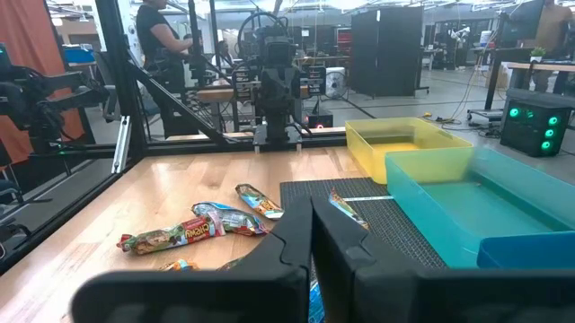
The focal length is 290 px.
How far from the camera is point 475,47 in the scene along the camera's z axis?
4.794 meters

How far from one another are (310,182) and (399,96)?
503.8 centimetres

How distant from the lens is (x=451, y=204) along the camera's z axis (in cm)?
46.0

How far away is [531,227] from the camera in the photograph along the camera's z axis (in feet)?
1.278

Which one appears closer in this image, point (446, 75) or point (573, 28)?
point (573, 28)

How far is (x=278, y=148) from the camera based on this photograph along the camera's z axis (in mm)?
751

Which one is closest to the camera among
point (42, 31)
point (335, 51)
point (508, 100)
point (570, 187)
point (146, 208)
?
point (570, 187)

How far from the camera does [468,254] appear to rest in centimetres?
28.6

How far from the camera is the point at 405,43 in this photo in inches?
187.85

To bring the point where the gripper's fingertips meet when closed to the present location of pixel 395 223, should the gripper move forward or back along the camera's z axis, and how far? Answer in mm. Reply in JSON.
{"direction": "forward", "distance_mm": 311}

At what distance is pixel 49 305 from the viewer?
309mm

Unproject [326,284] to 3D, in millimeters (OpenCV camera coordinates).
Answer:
(12, 37, 86)

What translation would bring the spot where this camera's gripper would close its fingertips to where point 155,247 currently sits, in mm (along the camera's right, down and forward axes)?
(-183, 95, 269)

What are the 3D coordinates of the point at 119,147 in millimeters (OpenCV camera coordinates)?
(-400, -32, 686)

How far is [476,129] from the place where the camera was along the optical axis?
12.429ft

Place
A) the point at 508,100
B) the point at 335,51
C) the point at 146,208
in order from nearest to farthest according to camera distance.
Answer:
the point at 146,208 → the point at 508,100 → the point at 335,51

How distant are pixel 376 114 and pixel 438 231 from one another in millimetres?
4258

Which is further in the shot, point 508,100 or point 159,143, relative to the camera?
point 508,100

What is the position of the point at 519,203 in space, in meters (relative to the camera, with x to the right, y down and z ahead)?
(0.350, 0.064, 0.431)

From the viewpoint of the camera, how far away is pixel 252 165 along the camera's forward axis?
2.186 ft

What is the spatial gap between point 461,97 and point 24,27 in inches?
225.06

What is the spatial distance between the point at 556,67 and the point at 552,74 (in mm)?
476

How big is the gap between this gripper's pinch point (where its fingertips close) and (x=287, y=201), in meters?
0.393

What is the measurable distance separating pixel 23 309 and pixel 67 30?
15.587 ft

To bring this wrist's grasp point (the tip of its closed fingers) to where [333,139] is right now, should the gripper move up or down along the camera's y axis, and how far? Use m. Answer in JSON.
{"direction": "up", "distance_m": 0.076}

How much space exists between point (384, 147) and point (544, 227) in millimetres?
389

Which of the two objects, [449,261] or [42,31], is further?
[42,31]
